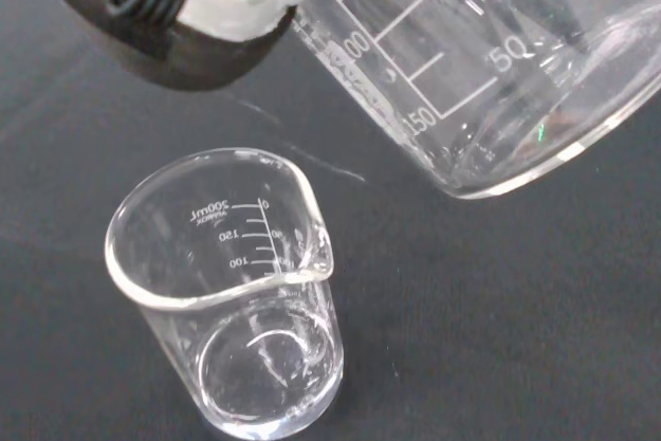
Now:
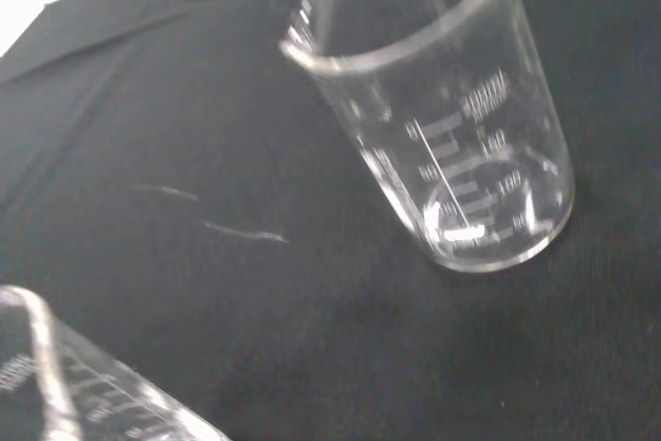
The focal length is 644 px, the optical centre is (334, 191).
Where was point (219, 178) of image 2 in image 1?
[304, 111]
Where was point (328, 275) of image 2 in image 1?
[405, 221]
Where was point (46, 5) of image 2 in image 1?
out of view
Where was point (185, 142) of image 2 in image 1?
[269, 69]
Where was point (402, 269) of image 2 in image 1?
[471, 234]
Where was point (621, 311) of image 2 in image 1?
[640, 309]
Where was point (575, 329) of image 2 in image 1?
[605, 313]
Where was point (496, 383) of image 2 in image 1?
[540, 333]
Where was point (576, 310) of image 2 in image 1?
[608, 300]
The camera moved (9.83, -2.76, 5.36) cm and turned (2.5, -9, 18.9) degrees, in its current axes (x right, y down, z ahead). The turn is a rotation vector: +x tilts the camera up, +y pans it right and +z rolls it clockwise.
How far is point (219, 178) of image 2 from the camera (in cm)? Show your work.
Same point in image 1: (304, 111)
Lens distortion: small
Without the rotation = (304, 111) rotated by (-2.5, 9, -18.9) degrees = (384, 136)
Shift in x = 384 - 219 = 165 px
Pixels from centre = 384 - 334 = 50 px
Depth = (focal length * move right - pixels from centre * move ahead) / shift = (644 * 9.83 - 50 * 5.36) / 165 = (6330.52 - 268) / 165 = 6062.52 / 165 = 36.7 cm
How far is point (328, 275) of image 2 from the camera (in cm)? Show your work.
Same point in image 1: (405, 221)
Lens distortion: small
Without the rotation = (405, 221) rotated by (-2.5, 9, -18.9) degrees = (519, 208)
Shift in x = 519 - 328 = 191 px
Pixels from centre = 519 - 334 = 185 px
Depth = (focal length * move right - pixels from centre * move ahead) / shift = (644 * 9.83 - 185 * 5.36) / 191 = (6330.52 - 991.6) / 191 = 5338.92 / 191 = 28.0 cm
